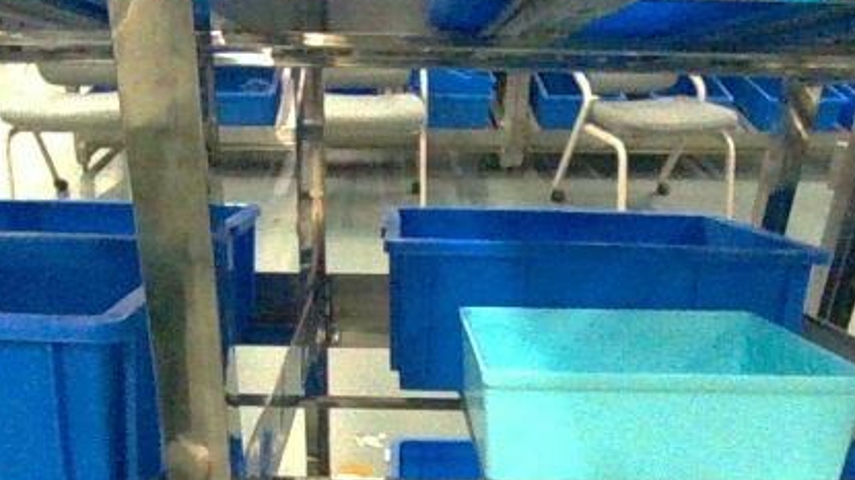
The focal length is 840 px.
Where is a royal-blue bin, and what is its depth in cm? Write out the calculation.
Location: (452, 270)
Opposite edges: (392, 298), (804, 298)
Span in pixels = 804 - 392 = 412 px
Real span ≈ 45.1 cm
Distance = focal length × real span / span in pixels = 840 × 45.1 / 412 = 92.0 cm
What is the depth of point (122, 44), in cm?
36.1
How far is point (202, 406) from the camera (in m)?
0.45
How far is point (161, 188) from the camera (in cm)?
39.2
